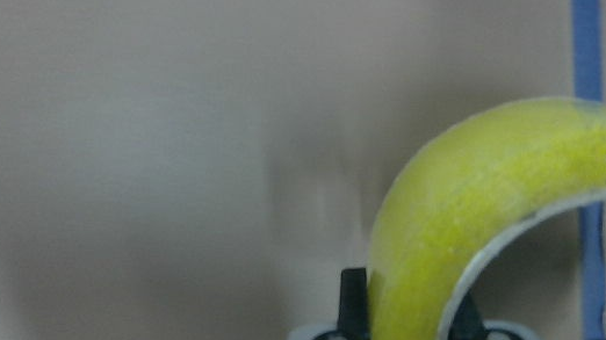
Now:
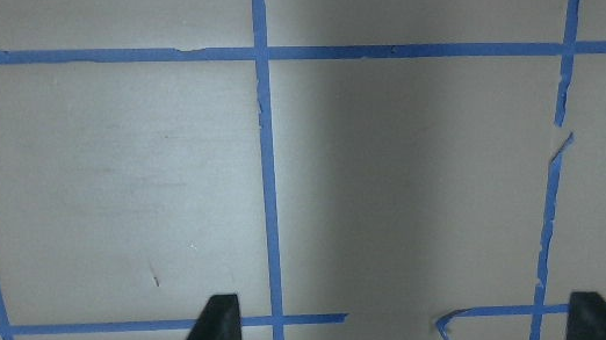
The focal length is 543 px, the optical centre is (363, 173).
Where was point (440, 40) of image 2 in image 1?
out of view
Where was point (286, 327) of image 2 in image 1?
out of view
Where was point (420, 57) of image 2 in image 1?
out of view
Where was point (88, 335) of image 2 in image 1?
out of view
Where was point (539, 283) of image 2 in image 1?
out of view
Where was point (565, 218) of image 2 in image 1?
out of view
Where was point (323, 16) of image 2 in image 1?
out of view
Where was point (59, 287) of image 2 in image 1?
out of view
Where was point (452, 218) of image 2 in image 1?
out of view
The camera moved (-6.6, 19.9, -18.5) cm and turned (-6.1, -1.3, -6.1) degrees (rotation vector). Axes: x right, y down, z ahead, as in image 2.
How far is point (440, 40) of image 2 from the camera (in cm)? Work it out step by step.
Match in image 1: out of view, so can't triangulate
Depth by eye ≈ 41.5 cm
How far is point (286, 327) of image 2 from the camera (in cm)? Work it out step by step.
Match in image 1: out of view, so can't triangulate
Depth by eye ≈ 48.7 cm
